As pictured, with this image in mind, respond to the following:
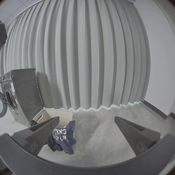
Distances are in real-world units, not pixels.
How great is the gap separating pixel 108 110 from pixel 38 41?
1.816 metres

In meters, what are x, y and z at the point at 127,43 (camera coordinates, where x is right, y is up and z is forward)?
(0.729, 0.791, 0.805)

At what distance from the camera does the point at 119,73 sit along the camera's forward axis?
3.173 ft

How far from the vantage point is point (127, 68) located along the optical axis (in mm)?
946

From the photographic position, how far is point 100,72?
91.9 centimetres

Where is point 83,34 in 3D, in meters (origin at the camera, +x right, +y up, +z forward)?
(-0.060, 0.815, 0.732)

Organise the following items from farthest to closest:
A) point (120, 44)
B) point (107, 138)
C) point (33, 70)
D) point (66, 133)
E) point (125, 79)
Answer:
point (125, 79) → point (120, 44) → point (33, 70) → point (107, 138) → point (66, 133)

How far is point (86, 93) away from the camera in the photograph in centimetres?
102.4

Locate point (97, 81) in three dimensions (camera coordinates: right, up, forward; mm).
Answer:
(158, 91, 958)

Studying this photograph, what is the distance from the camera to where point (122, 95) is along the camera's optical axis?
1.090 m

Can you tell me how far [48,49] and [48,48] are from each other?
0.041ft

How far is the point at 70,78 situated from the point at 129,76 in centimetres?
105.6

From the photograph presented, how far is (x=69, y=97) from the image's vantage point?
3.537ft

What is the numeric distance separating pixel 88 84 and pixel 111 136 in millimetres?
816

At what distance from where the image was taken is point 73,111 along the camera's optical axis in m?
1.074

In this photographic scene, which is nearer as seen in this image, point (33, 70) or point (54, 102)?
point (33, 70)

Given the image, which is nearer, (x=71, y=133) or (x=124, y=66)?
(x=71, y=133)

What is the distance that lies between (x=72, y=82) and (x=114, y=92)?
79.3 centimetres

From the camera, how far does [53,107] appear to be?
3.641ft

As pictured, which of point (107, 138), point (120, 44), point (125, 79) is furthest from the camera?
point (125, 79)

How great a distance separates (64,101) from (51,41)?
1085 millimetres

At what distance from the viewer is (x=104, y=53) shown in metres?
0.892

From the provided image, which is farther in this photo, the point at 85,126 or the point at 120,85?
the point at 120,85
